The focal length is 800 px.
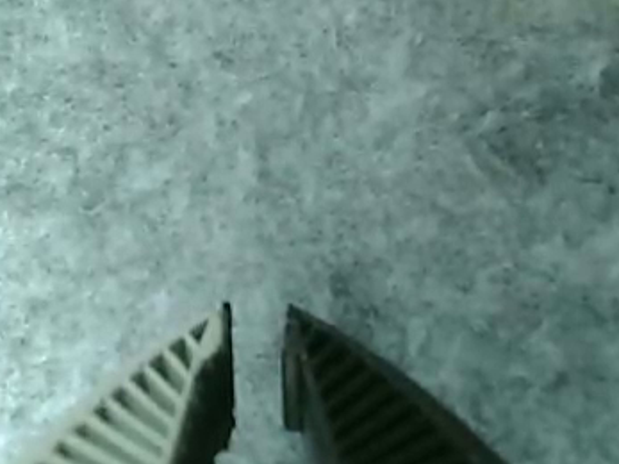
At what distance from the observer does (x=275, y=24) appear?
169 millimetres

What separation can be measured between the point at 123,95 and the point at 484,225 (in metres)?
0.079

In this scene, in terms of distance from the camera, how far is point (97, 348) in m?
0.159

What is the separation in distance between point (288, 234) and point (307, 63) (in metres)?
0.036

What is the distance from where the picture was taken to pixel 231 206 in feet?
0.532

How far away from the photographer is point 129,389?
10.8 cm

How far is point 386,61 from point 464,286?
4.9 centimetres

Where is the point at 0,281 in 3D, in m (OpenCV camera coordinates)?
(-0.062, 0.010, 0.163)

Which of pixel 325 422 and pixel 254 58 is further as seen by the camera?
pixel 254 58

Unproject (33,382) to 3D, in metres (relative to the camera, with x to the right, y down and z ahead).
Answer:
(-0.054, 0.030, 0.158)

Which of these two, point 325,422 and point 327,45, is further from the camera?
point 327,45

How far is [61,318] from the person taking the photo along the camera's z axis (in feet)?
0.526

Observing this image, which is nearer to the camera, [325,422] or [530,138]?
[325,422]

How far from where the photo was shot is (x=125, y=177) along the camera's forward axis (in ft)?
0.541

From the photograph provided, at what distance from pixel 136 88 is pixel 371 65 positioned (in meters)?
0.049

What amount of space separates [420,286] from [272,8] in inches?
2.60

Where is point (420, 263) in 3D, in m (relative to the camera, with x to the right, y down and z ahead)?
(0.022, 0.006, 0.158)

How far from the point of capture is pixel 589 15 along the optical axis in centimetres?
16.5

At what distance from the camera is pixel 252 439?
0.507 feet

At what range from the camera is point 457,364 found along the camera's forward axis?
15.4 centimetres
